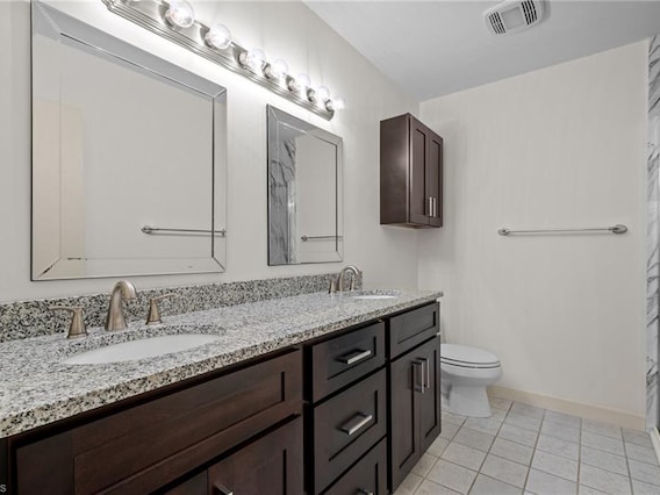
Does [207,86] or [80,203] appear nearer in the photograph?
[80,203]

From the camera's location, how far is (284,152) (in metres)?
1.70

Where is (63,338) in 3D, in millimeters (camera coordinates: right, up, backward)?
(-672, -230, -878)

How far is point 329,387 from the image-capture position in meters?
1.08

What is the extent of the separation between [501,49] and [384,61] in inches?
28.9

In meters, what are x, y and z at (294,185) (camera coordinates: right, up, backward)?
(-0.18, 0.31, -1.76)

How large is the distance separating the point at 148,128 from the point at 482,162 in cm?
233

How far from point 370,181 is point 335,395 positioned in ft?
5.11

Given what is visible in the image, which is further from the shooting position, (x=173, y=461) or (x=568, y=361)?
(x=568, y=361)

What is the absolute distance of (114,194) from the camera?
110 centimetres

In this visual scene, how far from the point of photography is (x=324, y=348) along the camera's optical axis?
1.06 m

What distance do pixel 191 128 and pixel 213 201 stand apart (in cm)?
28

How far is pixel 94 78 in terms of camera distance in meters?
1.06

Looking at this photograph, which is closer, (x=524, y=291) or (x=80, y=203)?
(x=80, y=203)

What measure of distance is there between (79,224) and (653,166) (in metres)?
2.85

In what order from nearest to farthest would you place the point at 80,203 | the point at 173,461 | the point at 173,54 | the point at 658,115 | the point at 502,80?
the point at 173,461, the point at 80,203, the point at 173,54, the point at 658,115, the point at 502,80

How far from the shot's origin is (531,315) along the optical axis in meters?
2.48

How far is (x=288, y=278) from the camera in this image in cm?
169

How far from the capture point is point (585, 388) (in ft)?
7.53

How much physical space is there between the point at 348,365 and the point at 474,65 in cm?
227

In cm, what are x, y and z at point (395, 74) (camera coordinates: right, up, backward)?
(47, 125, -254)

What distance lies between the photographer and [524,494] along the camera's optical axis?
1.54 meters

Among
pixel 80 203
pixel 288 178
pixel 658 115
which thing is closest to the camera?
pixel 80 203
